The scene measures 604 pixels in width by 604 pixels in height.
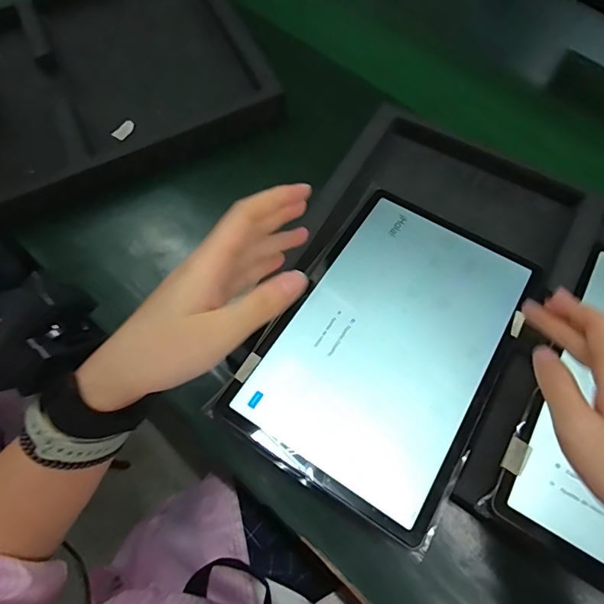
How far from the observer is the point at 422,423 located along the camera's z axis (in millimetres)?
313

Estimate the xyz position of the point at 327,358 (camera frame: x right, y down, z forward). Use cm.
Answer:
(2.0, 4.4, 33.4)

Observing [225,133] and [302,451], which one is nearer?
[302,451]

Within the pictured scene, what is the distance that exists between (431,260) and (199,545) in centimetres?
37.5

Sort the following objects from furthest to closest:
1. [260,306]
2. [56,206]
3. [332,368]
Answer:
1. [56,206]
2. [332,368]
3. [260,306]

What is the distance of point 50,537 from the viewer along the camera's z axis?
287 millimetres

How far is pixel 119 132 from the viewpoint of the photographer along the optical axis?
0.46 metres

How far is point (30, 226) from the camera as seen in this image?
1.368 ft

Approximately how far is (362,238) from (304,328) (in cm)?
10.2

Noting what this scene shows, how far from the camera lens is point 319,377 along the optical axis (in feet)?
1.07

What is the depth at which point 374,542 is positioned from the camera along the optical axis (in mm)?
317

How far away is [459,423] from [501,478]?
0.04m

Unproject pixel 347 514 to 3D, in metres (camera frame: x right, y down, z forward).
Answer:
(0.034, 0.160, 0.322)

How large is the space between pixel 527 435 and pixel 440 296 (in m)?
0.12

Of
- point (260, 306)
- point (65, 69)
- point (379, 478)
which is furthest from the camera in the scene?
point (65, 69)

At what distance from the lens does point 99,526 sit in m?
0.95

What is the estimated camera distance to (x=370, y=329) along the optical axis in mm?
344

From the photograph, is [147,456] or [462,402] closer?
[462,402]

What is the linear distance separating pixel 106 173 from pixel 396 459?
1.217ft

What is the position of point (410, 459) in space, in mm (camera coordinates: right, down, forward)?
(77, 110, 301)

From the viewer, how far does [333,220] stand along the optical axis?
0.39 m

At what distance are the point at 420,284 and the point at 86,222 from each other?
0.34m

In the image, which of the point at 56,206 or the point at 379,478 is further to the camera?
the point at 56,206
